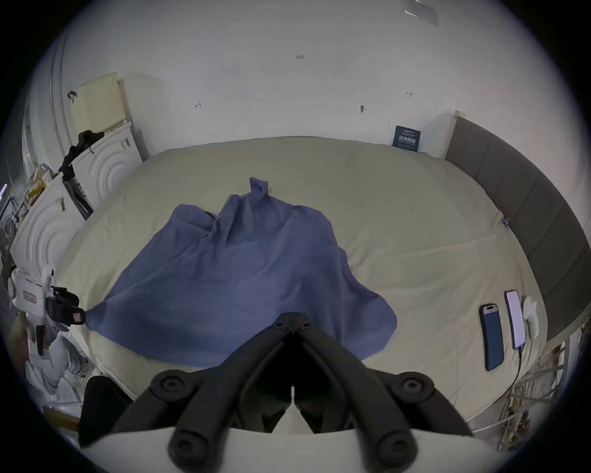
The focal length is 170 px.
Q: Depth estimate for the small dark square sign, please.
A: 0.825 m.
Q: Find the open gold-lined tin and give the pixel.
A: I don't see an open gold-lined tin.
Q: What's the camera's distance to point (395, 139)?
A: 0.848 m.
